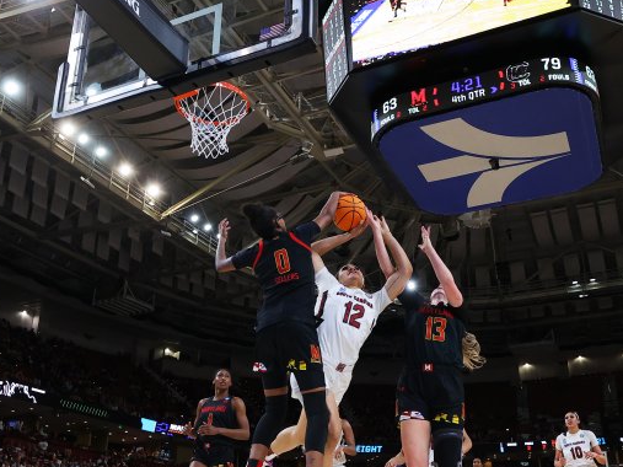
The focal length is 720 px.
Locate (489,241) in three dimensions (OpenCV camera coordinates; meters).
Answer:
(8.57, 0.38, 34.27)

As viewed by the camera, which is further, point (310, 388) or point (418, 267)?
point (418, 267)

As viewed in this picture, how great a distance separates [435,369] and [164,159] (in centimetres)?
2087

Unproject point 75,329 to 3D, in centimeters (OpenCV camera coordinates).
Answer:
(-1188, 490, 3746)

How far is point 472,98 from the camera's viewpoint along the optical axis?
7997 millimetres

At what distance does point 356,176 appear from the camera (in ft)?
87.9

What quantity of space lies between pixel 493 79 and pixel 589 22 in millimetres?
1139

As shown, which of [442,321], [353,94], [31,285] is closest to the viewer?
[442,321]

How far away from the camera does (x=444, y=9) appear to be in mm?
7942

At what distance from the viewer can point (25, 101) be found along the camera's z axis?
21.2 metres

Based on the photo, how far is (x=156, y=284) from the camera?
111ft

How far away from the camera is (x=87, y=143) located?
74.8 feet

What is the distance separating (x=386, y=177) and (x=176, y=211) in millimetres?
16406

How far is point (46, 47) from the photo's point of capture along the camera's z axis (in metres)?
19.8

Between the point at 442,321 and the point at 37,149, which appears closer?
the point at 442,321

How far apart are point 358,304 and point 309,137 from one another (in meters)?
15.5

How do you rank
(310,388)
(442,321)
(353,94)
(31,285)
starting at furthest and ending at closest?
(31,285) → (353,94) → (442,321) → (310,388)

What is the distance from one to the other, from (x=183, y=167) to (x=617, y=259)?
21.2 m

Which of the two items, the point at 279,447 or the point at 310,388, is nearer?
the point at 310,388

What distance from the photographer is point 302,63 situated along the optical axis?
66.0ft

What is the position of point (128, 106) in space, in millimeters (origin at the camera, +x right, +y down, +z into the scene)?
(-2072, -1444, 8478)

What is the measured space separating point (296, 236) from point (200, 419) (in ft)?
12.3

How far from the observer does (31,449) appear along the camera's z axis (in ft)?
92.2
